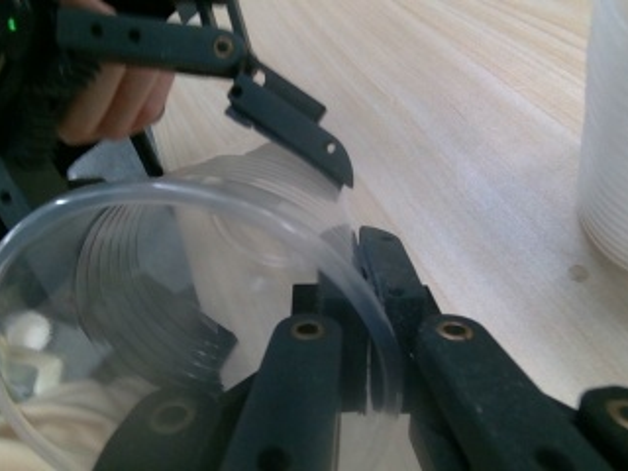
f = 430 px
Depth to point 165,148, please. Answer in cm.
Around 31.6 centimeters.
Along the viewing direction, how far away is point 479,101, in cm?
It's about 20.5 centimeters away.
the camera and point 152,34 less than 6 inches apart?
yes
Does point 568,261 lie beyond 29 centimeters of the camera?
no
